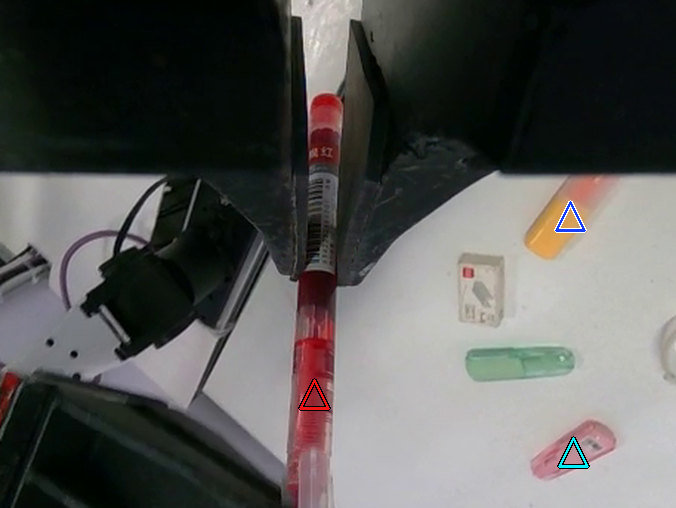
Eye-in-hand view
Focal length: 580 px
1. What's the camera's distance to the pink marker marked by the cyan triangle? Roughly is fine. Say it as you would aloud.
forty-seven centimetres
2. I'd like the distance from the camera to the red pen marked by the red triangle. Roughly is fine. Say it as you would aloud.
twelve centimetres
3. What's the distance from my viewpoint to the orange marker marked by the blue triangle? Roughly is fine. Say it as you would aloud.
thirty-seven centimetres
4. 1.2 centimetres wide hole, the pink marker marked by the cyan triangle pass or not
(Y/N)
N
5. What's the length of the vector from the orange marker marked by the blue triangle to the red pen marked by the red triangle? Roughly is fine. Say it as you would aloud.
thirty-one centimetres
